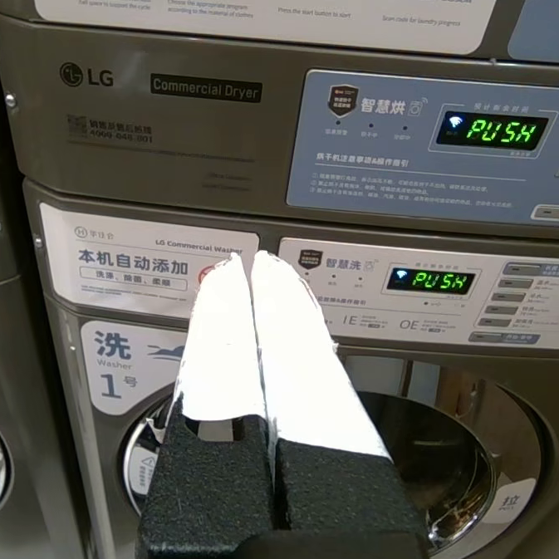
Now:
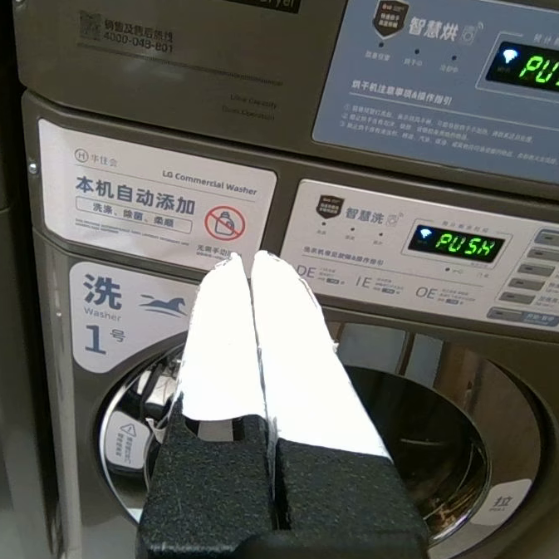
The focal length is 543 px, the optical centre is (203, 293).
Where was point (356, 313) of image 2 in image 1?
[347, 346]
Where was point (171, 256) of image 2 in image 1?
[171, 311]
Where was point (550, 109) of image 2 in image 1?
[499, 162]
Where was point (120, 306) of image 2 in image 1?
[129, 357]
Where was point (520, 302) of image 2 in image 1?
[498, 326]
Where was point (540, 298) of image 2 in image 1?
[516, 321]
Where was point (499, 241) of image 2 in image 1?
[470, 275]
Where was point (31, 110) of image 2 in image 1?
[32, 194]
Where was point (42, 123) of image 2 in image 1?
[43, 206]
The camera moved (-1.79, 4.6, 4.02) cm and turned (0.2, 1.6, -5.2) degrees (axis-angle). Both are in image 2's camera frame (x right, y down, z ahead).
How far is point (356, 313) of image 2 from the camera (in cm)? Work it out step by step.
Match in image 1: (347, 346)
Lens distortion: small
Corrected for the turn = (347, 346) rotated by (-0.2, -1.6, 5.2) degrees = (326, 360)
Parallax in y = 360 - 313 = 47 px
Pixels from centre = 360 - 293 = 67 px
Depth = (focal length * move down - pixels from centre * move ahead) / parallax = (543 * 4.6 - 67 * 4.02) / 47 = (2497.8 - 269.34) / 47 = 2228.46 / 47 = 47.4 cm
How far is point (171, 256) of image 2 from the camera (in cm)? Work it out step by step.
Match in image 1: (171, 311)
Lens distortion: small
Corrected for the turn = (171, 311) rotated by (-0.2, -1.6, 5.2) degrees = (154, 309)
Parallax in y = 309 - 256 = 53 px
Pixels from centre = 309 - 293 = 16 px
Depth = (focal length * move down - pixels from centre * move ahead) / parallax = (543 * 4.6 - 16 * 4.02) / 53 = (2497.8 - 64.32) / 53 = 2433.48 / 53 = 45.9 cm
